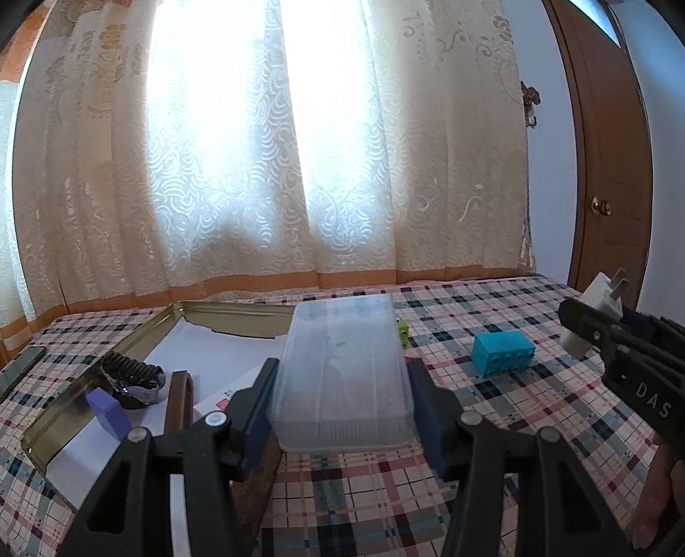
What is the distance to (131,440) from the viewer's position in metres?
0.055

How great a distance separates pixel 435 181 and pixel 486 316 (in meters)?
0.249

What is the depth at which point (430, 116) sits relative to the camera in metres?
0.418

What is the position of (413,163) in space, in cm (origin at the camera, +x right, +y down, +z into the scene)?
(12.4, -20.2, 45.1)

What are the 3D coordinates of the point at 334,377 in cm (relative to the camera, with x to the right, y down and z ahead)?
(-0.3, 3.7, 10.0)

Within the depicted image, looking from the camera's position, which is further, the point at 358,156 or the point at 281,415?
the point at 358,156

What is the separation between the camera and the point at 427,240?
0.505 m

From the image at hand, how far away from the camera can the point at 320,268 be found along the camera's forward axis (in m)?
0.499

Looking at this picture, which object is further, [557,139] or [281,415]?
[557,139]

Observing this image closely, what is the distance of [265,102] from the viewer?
363 millimetres

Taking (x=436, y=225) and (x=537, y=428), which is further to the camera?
(x=436, y=225)

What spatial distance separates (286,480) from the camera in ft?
0.506

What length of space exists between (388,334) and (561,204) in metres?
0.813

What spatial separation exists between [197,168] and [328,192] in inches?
9.24

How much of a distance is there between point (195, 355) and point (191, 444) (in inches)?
10.43

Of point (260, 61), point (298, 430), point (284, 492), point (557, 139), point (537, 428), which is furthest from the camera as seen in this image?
point (557, 139)

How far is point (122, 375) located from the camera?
187 millimetres

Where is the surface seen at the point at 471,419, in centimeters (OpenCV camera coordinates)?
(4.0, 4.3, 7.2)

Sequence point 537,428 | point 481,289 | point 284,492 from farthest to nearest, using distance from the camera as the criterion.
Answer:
point 481,289 > point 537,428 > point 284,492

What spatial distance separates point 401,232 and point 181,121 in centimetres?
43.8

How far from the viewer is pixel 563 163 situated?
0.564 metres

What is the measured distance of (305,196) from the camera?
450mm

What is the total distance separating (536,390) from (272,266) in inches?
16.97
